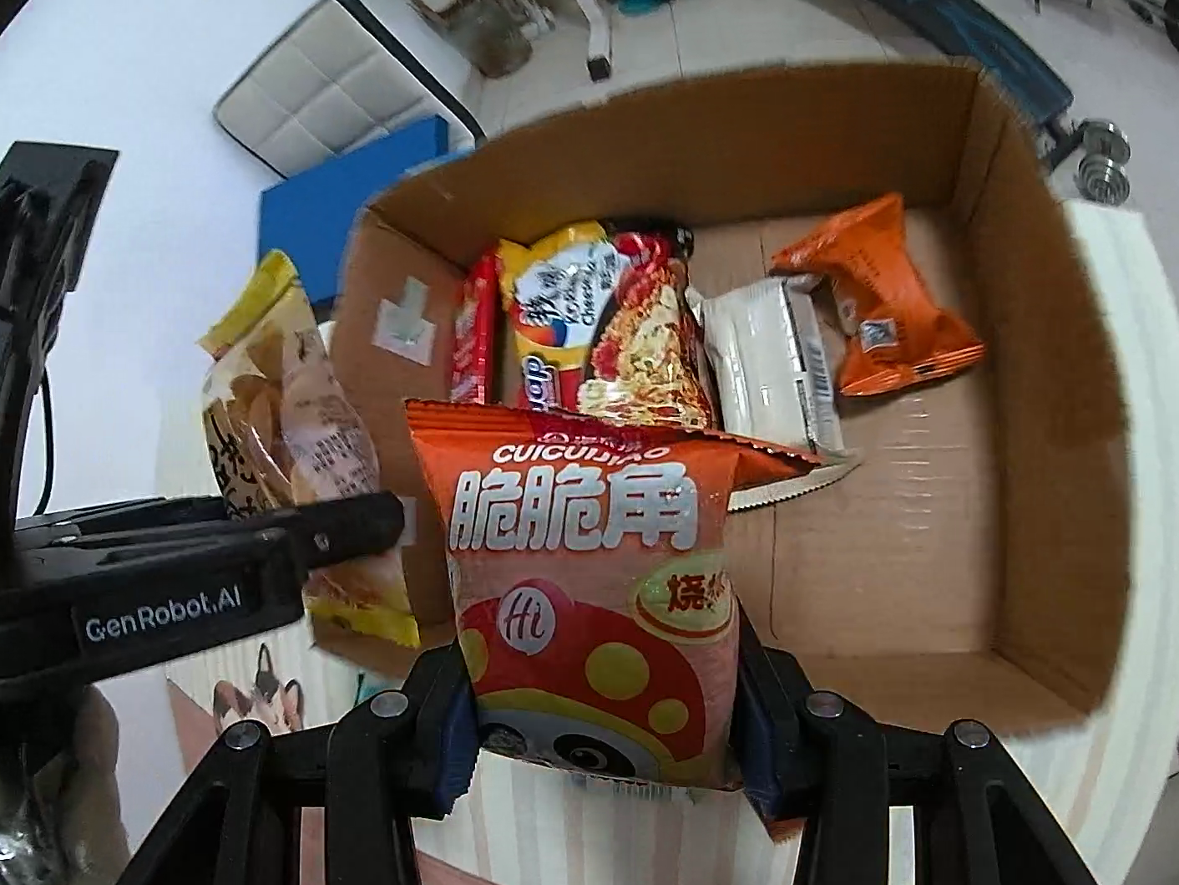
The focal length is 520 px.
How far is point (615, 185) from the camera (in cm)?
23.8
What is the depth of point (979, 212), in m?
0.176
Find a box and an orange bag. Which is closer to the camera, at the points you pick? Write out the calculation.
Box: at (1035, 373), depth: about 15.3 cm
Orange bag: at (593, 574), depth: about 8.1 cm
Comparison: 8.1 < 15.3
Answer: orange bag
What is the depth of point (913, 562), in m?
0.208
